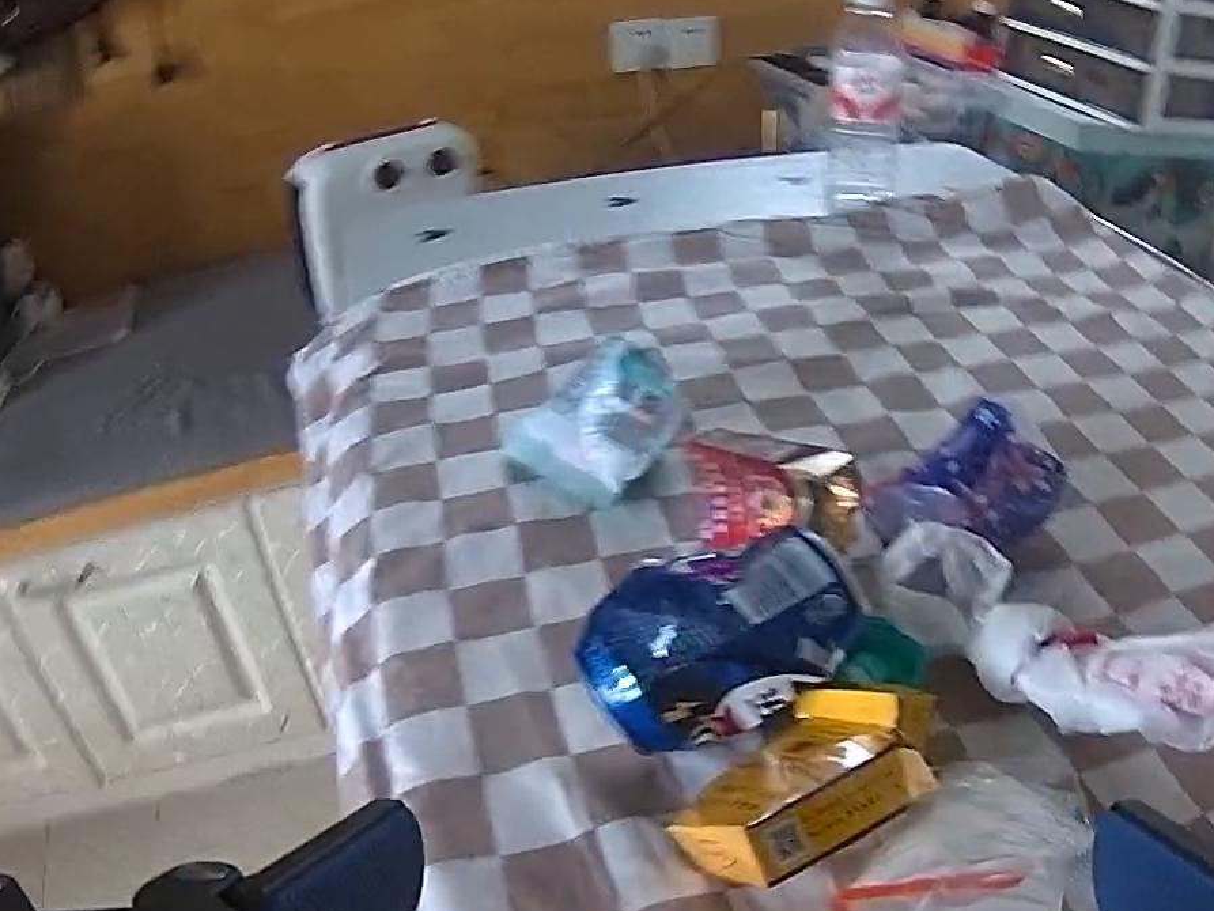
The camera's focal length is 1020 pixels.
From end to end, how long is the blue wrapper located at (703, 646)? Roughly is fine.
approximately 105 millimetres
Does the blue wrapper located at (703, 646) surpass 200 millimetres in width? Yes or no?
no
